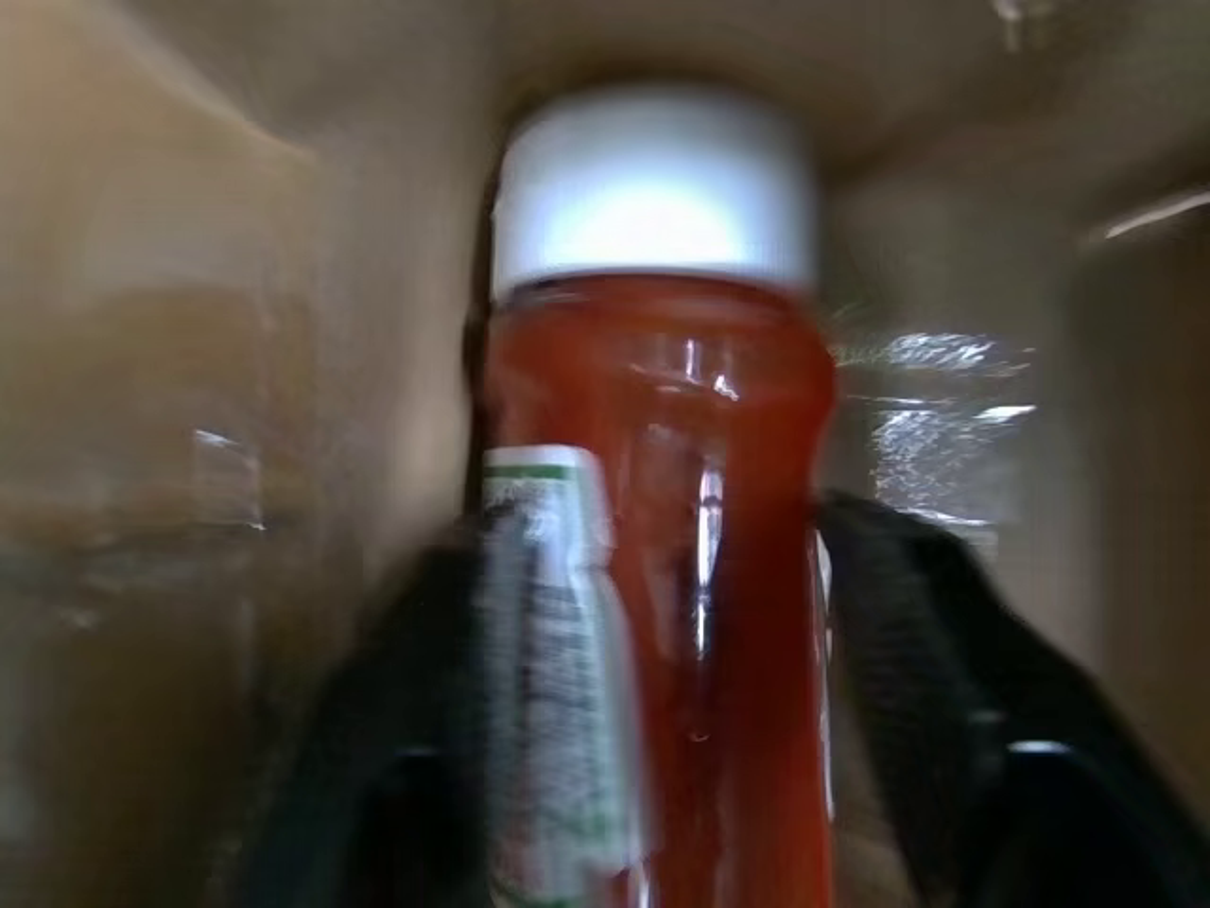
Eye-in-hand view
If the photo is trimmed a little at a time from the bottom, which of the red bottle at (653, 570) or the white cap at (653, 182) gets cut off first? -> the red bottle
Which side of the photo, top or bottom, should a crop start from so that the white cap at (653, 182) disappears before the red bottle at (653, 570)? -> top
